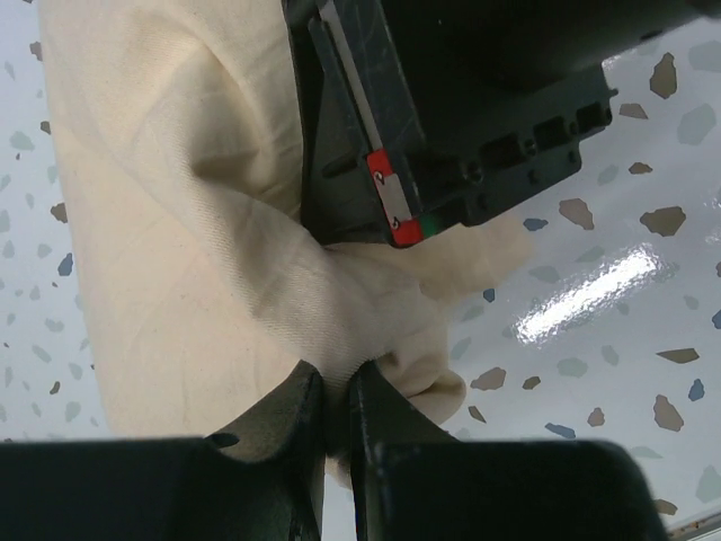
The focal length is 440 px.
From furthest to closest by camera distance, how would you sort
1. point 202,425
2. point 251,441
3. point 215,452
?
point 202,425
point 251,441
point 215,452

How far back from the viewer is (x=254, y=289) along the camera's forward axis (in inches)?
5.23

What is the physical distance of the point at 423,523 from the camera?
0.108 feet

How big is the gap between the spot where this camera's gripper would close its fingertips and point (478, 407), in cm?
13.7

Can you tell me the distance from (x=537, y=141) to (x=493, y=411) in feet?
0.612

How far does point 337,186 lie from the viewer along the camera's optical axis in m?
0.139

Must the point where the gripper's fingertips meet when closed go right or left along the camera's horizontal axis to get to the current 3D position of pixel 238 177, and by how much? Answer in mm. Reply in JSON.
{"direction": "left", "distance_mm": 35}

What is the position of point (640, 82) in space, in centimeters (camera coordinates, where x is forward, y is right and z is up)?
(21.3, 13.4, 9.4)

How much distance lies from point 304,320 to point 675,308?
0.201m

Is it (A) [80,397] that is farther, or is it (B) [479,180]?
(A) [80,397]

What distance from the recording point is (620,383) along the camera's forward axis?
0.232 meters

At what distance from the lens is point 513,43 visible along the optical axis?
0.074 metres

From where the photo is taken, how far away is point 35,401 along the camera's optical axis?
33.6 cm

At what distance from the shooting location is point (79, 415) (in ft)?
1.072

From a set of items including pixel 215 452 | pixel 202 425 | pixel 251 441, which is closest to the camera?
pixel 215 452

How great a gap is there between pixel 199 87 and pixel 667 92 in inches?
8.42

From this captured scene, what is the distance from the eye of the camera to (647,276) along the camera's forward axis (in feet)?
0.731

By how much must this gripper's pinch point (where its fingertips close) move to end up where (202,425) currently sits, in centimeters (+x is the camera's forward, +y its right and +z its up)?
(4.8, -6.6, -4.3)

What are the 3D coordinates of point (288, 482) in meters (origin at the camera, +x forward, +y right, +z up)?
(0.067, -0.012, -0.032)

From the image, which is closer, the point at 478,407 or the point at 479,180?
the point at 479,180

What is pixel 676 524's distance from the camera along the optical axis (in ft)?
0.098

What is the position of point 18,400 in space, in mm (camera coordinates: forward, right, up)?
(340, -274, -99)

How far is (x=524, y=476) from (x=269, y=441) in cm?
4.9

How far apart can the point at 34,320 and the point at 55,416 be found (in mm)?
75

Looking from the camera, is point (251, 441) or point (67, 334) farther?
point (67, 334)

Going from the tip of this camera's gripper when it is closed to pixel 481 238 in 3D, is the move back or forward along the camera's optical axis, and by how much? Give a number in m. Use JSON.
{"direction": "forward", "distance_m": 0.089}
